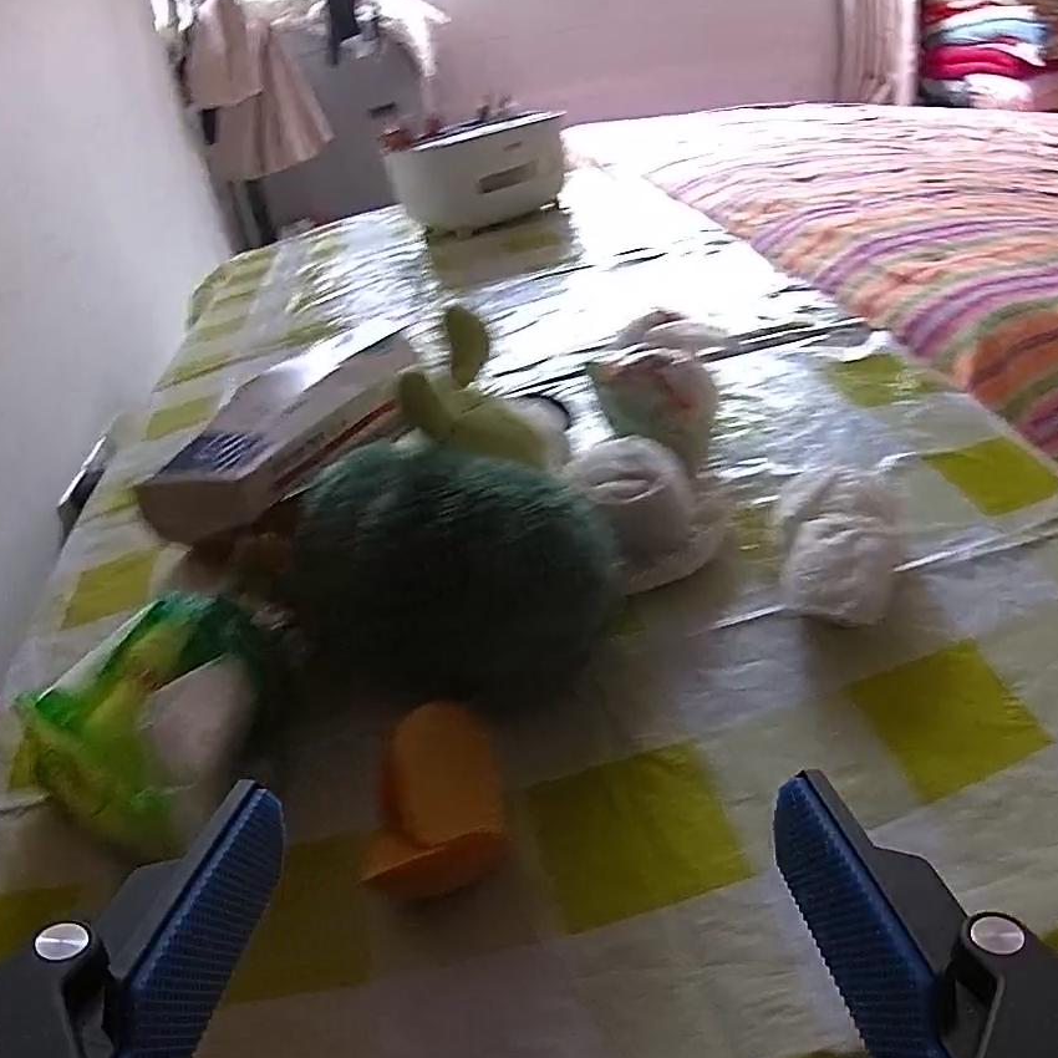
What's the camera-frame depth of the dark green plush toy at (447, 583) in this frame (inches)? 9 in
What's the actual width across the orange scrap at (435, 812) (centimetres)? 4 cm
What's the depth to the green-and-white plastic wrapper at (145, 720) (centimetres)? 22 cm
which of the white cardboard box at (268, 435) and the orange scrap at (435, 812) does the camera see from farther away the white cardboard box
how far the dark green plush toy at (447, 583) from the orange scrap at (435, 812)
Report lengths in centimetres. 7 cm
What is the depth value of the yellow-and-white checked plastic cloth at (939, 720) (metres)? 0.22 m
